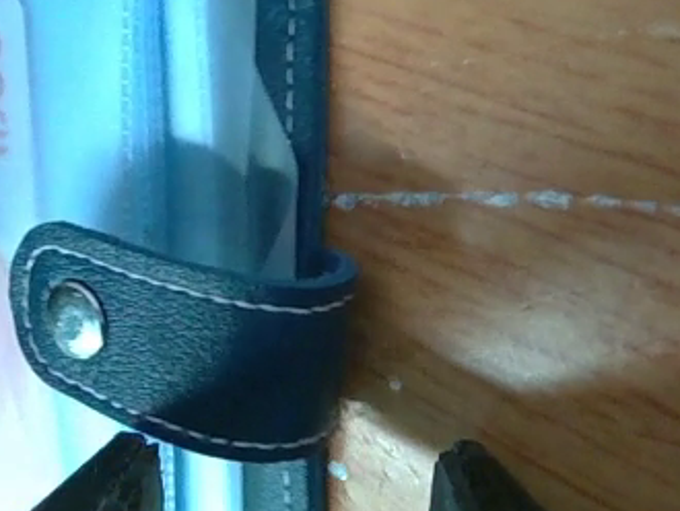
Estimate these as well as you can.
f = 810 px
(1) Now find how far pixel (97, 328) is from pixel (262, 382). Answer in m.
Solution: About 0.022 m.
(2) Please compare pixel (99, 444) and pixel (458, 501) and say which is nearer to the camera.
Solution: Pixel (458, 501).
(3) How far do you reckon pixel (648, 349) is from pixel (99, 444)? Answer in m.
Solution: About 0.071 m.
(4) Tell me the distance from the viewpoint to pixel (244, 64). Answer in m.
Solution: About 0.095 m.
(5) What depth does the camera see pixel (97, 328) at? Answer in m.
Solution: About 0.095 m.
